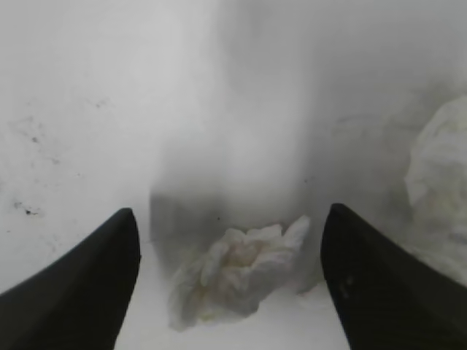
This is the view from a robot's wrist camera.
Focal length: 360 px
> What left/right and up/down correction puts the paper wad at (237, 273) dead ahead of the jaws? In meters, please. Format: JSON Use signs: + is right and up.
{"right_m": 0.002, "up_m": -0.015}
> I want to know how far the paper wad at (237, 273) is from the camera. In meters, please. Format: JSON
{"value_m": 0.127}
